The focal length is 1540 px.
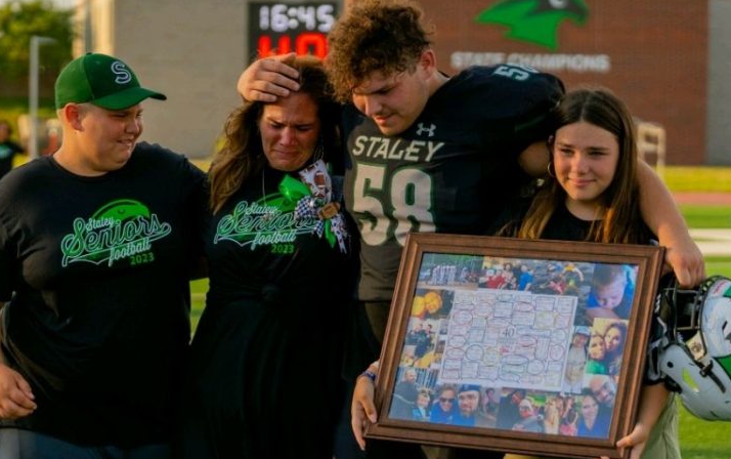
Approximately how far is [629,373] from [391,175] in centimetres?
86

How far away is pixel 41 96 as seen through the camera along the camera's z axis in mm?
69105

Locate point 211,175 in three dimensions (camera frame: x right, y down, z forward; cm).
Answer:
(-42, -15, 418)

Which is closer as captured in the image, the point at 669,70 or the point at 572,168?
the point at 572,168

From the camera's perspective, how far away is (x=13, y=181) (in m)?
3.95

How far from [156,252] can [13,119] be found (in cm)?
5620

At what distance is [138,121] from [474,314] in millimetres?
1025

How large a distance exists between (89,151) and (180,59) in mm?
43453

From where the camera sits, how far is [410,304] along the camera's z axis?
3774 mm

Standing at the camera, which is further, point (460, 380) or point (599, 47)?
point (599, 47)

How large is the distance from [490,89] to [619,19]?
40.7m

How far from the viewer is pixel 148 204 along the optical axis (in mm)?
4024

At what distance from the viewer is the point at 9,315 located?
4035mm

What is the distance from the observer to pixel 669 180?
37627mm

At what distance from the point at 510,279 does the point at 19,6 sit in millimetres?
70723

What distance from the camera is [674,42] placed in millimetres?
43929

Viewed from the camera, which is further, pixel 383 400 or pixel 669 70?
pixel 669 70

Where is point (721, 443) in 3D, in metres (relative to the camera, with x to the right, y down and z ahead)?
(1.76, 1.05, 7.58)

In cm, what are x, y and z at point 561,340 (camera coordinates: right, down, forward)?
(46, 26, 362)

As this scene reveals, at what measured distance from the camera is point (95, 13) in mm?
53484

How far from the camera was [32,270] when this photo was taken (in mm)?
3922
